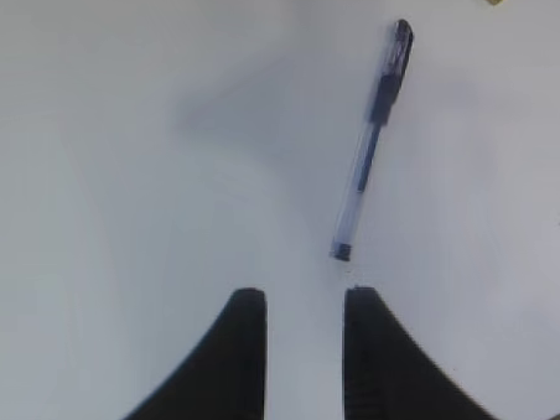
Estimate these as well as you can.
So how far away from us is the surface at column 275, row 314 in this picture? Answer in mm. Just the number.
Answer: 325
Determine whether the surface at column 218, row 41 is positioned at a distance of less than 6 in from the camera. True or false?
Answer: False
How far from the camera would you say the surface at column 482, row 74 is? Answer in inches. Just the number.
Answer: 14.8
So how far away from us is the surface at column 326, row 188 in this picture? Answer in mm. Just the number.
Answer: 340
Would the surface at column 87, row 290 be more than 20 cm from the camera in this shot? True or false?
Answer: True
